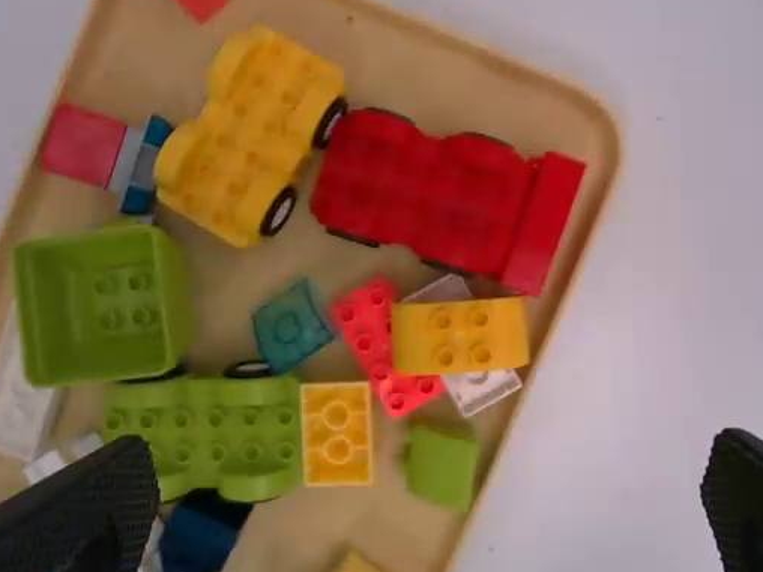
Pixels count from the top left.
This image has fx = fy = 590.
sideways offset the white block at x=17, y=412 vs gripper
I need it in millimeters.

Roughly 201mm left.

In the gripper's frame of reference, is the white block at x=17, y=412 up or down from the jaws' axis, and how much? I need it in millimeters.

You'd move 122mm down.

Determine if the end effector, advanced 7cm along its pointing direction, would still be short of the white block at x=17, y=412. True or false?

true

